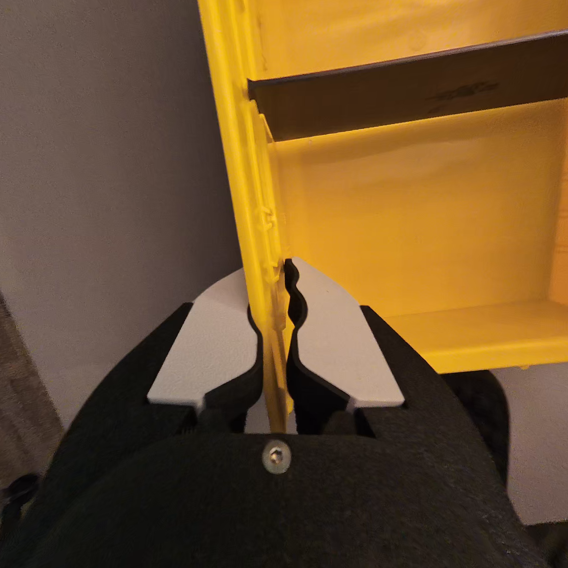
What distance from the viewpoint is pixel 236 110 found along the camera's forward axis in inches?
3.12

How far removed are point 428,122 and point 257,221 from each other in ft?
0.48

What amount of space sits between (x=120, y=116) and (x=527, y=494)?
449 millimetres

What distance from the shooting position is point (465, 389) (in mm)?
193

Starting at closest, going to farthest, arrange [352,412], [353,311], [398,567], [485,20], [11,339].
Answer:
[398,567] → [352,412] → [353,311] → [485,20] → [11,339]

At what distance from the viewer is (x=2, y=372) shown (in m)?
1.09

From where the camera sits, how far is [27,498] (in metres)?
1.14

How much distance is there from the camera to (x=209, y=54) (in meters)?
0.07

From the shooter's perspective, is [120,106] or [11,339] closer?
[120,106]

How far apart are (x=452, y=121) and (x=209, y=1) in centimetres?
15.8

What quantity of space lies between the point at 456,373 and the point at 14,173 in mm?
350

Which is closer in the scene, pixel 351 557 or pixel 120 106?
pixel 351 557

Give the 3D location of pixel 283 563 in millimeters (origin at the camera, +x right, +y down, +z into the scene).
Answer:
(0, 41, 38)

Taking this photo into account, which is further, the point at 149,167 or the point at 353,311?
the point at 149,167

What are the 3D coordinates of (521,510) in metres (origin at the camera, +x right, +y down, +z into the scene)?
(0.216, 0.206, 0.240)

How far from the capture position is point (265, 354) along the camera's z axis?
99 millimetres

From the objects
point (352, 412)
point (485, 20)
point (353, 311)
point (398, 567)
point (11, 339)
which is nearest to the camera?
point (398, 567)

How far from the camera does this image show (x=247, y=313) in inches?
3.58

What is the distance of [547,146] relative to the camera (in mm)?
163

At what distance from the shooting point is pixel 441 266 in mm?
185

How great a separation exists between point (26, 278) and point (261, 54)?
0.23m

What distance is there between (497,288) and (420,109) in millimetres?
136

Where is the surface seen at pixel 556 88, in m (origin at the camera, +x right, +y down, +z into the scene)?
(0.146, -0.105, 0.137)
